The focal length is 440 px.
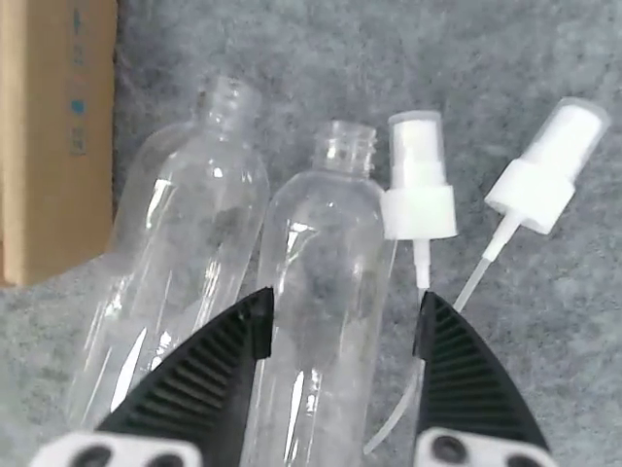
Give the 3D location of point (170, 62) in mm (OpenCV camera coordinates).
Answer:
(-51, -58, 150)

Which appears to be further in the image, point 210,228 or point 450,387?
point 210,228

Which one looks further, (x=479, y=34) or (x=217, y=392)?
(x=479, y=34)

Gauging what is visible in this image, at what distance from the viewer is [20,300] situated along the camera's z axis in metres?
0.16

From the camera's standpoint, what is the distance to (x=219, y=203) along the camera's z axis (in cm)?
15.6

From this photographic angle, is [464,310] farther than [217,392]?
Yes

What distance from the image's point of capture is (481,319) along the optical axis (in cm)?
16.5

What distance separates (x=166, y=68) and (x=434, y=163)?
0.315 ft

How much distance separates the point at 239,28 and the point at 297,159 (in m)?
0.05

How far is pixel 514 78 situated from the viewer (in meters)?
0.15

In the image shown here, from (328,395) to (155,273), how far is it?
7.9 centimetres

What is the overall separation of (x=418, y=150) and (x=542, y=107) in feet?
0.17

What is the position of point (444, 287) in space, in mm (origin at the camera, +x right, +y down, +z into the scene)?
(46, 20, 163)

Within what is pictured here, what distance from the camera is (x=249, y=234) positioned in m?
0.16

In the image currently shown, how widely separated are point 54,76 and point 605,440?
22.7 cm

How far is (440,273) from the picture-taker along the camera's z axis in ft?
0.53

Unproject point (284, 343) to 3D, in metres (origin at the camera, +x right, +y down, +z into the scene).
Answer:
(-0.013, 0.041, 0.165)

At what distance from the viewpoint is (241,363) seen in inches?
4.07

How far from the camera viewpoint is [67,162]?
12.1cm

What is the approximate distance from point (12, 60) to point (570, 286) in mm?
184

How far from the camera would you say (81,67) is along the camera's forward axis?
4.90 inches
